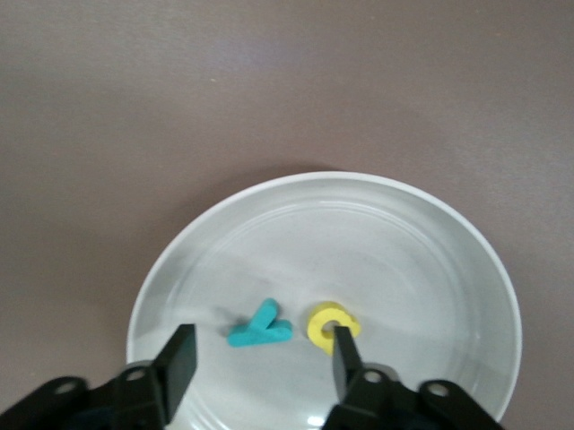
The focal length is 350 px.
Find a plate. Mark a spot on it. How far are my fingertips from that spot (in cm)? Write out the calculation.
Where the fingertips would meet: pixel (266, 342), depth ≈ 16.4 cm
Plate: pixel (360, 241), depth ≈ 18.2 cm
Forward = object depth - fingertip depth = 18.2 - 16.4 = 1.8 cm
Right of the fingertips ≈ 4.8 cm
Down from the fingertips ≈ -4.7 cm
Distance = √(forward² + right² + down²) = √(1.8² + 4.8² + (-4.7)²) = 7.0 cm
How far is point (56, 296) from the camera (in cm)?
19.0
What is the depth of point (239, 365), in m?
0.195
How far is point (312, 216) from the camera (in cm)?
17.6
